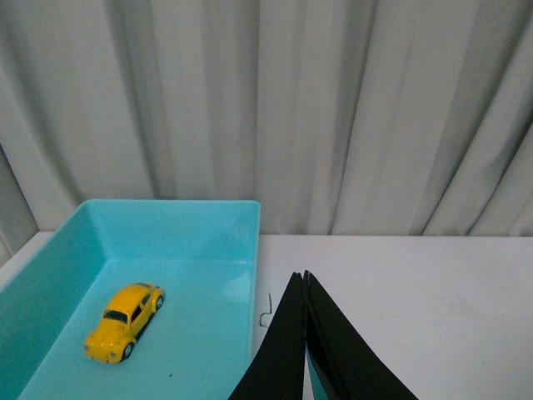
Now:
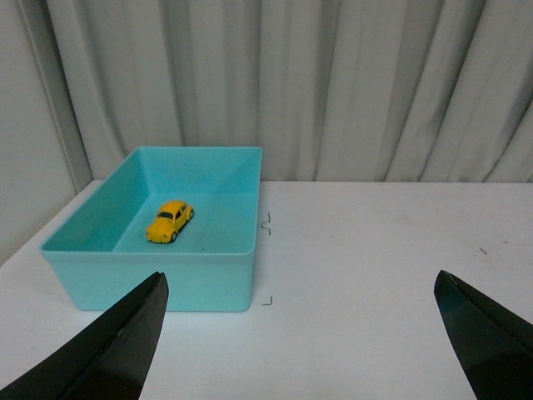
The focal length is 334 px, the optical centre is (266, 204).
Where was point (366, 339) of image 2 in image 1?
hidden
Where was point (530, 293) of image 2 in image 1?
out of view
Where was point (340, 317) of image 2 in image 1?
hidden
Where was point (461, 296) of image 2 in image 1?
on the gripper
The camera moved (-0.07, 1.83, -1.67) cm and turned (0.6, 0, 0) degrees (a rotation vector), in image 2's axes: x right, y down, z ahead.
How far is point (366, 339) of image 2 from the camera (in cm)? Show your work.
In image 1: hidden, so can't triangulate
Depth ≈ 38.5 cm
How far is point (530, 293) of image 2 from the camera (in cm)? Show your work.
In image 1: out of view, so can't triangulate
Depth ≈ 44.9 cm
